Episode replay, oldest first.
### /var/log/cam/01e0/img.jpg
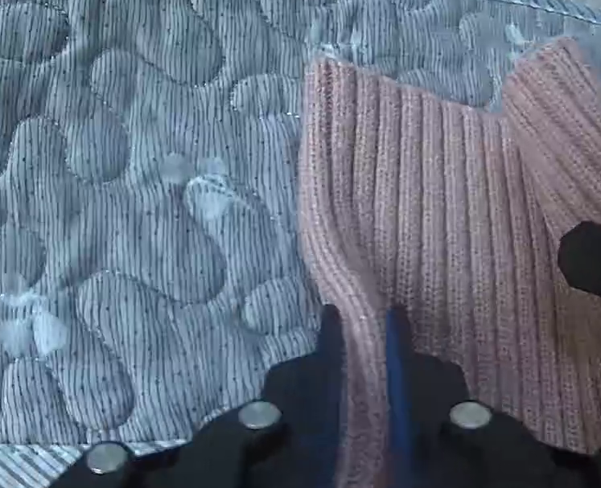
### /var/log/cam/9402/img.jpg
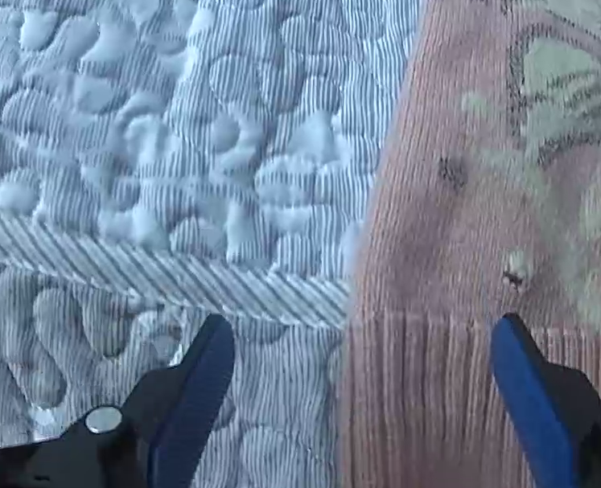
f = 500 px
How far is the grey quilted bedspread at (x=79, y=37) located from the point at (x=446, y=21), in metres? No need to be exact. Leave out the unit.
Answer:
0.15
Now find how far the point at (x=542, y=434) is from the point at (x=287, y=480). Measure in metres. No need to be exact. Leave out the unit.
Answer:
0.09
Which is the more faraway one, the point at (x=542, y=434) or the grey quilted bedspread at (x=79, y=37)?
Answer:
grey quilted bedspread at (x=79, y=37)
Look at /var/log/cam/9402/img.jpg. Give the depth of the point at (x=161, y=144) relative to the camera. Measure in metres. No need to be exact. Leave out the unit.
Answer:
0.17
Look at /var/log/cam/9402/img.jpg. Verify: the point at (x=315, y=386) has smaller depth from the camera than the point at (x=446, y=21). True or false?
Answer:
true
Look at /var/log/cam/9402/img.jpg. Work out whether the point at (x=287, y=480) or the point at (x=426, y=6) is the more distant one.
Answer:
point at (x=426, y=6)
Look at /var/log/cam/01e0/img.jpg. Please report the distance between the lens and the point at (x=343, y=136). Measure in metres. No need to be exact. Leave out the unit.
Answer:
0.14
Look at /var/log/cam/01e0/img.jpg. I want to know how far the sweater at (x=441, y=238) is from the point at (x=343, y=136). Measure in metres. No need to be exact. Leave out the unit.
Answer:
0.04
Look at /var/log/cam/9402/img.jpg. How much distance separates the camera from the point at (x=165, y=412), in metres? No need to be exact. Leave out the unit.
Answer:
0.08
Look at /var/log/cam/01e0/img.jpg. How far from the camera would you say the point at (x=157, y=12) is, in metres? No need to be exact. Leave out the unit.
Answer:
0.14
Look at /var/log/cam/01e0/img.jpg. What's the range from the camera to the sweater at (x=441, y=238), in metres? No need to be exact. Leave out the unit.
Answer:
0.14
